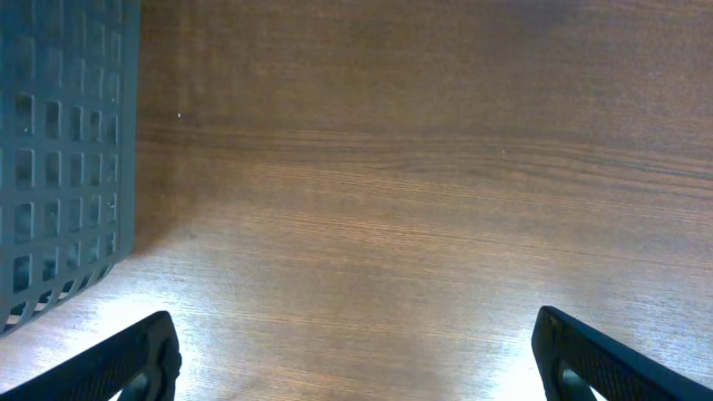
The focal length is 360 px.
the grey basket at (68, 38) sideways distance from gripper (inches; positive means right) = -9
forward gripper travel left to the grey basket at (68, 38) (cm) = 22
